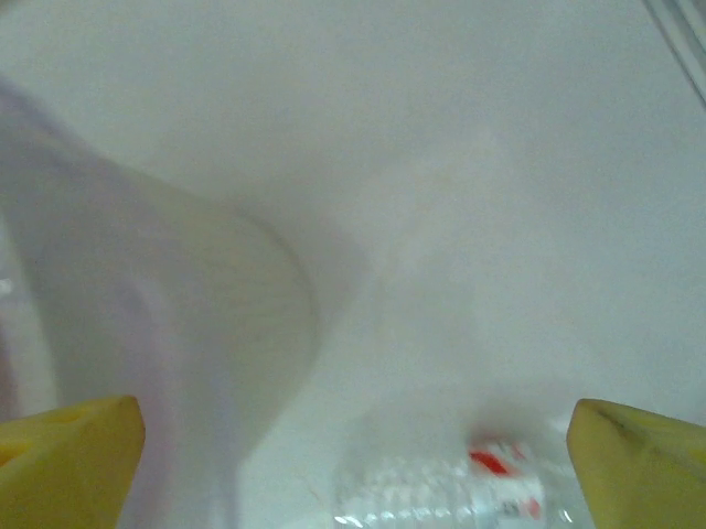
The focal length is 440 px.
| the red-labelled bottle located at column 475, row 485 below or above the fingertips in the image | Below |
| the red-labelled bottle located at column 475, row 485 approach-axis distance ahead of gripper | 145mm |
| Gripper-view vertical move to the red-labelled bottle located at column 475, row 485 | Down |
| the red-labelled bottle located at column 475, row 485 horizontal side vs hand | Right |
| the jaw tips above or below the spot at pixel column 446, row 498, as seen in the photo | Above |
